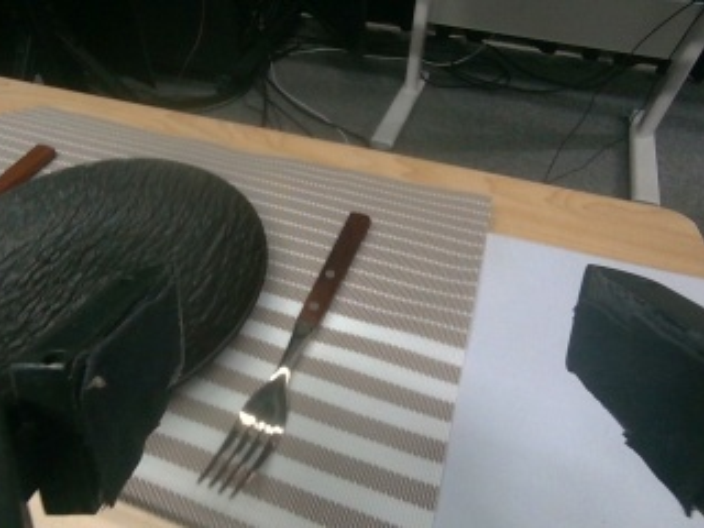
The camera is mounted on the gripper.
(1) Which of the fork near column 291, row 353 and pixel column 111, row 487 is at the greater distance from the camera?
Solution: the fork near column 291, row 353
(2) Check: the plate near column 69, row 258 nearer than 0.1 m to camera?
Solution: no
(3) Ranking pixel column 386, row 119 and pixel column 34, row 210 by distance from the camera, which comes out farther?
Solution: pixel column 386, row 119
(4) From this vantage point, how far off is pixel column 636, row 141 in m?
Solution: 1.467 m
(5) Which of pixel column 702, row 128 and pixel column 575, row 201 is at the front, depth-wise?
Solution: pixel column 575, row 201
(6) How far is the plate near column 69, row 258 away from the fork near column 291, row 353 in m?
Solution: 0.161 m
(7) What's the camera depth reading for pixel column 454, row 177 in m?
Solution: 0.417 m
